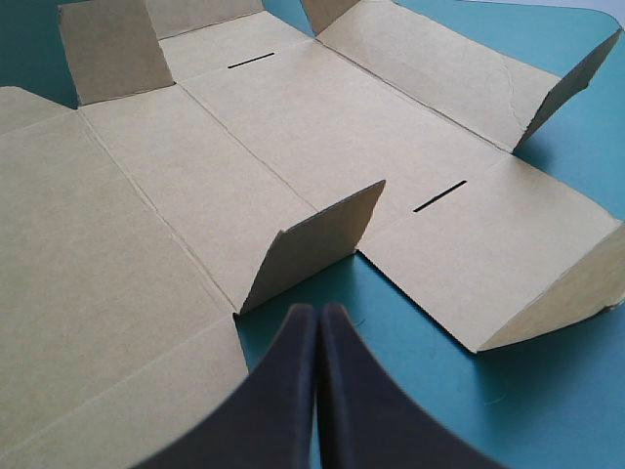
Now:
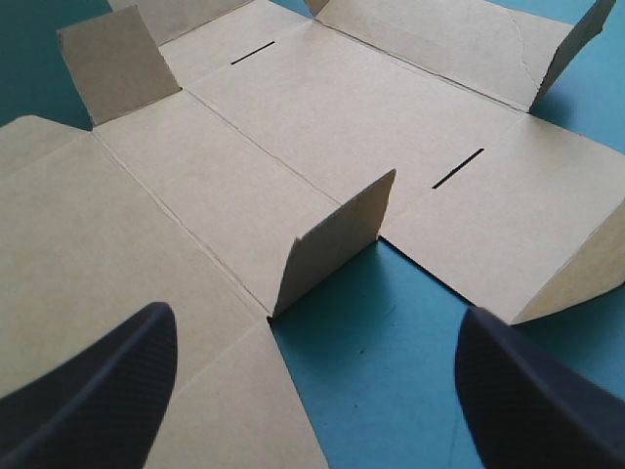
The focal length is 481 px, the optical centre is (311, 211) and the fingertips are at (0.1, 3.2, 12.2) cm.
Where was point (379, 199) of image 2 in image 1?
[364, 208]
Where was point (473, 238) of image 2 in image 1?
[448, 264]
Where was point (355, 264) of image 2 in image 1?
[330, 274]
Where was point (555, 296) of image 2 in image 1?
[524, 326]
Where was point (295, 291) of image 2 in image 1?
[267, 290]
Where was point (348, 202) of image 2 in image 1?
[335, 204]
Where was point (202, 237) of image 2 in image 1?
[176, 227]
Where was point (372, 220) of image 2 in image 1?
[353, 230]
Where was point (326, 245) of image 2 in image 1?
[307, 245]
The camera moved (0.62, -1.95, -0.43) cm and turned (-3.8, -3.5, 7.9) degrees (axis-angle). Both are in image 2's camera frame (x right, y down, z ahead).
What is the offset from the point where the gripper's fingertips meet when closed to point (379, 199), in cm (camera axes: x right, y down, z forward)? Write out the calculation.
Same point in image 1: (364, 208)
Lens distortion: small
With the camera's turn undone = (364, 208) rotated by (3.8, 3.5, -7.9) degrees = (391, 167)
Shift in y = 167 - 199 = -32 px
Pixels from centre = 167 - 211 = -44 px
Depth = (focal length × move down - pixels from centre × move ahead) / shift = (481 × (-1.95) - (-44) × (-0.43)) / (-32) = (-937.95 - 18.92) / (-32) = -956.87 / (-32) = 29.9 cm
Right of the camera = (x - centre x) × depth / focal length = (379 - 311) × 29.9 / 481 = 4.2 cm
Down from the camera = (y - centre y) × depth / focal length = (199 - 211) × 29.9 / 481 = -0.7 cm
From the fingertips = (right, down, depth) - fingertips = (4.2, -0.7, 29.9) - (0.1, 3.2, 12.2) = (4.1, -3.9, 17.7) cm
Between the fingers? no
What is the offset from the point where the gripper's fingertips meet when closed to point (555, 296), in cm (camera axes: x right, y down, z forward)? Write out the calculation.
Same point in image 1: (524, 326)
Lens distortion: small
With the camera's turn undone = (524, 326) rotated by (3.8, 3.5, -7.9) degrees = (569, 263)
Shift in y = 263 - 296 = -33 px
Pixels from centre = 263 - 211 = 52 px
Depth = (focal length × move down - pixels from centre × move ahead) / shift = (481 × (-1.95) - 52 × (-0.43)) / (-33) = (-937.95 - (-22.36)) / (-33) = -915.59 / (-33) = 27.7 cm
Right of the camera ≈ 13.8 cm
Down from the camera ≈ 4.9 cm
From the fingertips = (right, down, depth) - fingertips = (13.8, 4.9, 27.7) - (0.1, 3.2, 12.2) = (13.7, 1.7, 15.5) cm
Between the fingers? no
